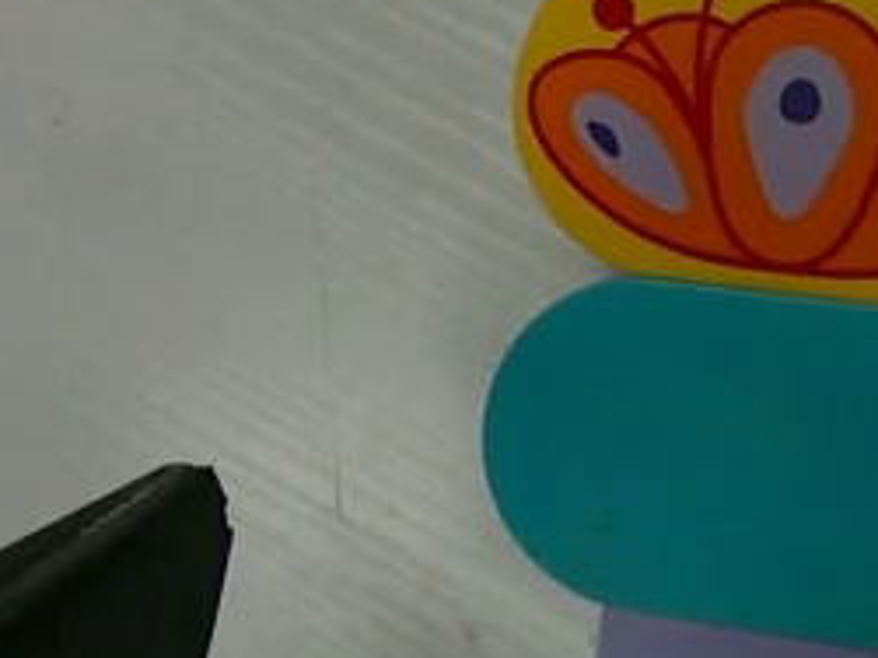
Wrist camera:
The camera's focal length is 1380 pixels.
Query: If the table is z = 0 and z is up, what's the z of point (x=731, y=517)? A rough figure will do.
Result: Approximately 3 cm.
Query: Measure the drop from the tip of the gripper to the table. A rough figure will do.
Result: Approximately 4 cm.
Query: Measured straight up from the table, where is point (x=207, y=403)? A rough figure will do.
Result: Approximately 0 cm.
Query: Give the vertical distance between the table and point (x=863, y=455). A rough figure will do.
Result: Approximately 3 cm.
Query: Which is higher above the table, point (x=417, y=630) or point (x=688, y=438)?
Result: Point (x=688, y=438).
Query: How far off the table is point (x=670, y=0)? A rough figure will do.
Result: Approximately 3 cm.
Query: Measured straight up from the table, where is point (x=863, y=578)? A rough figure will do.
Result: Approximately 3 cm.
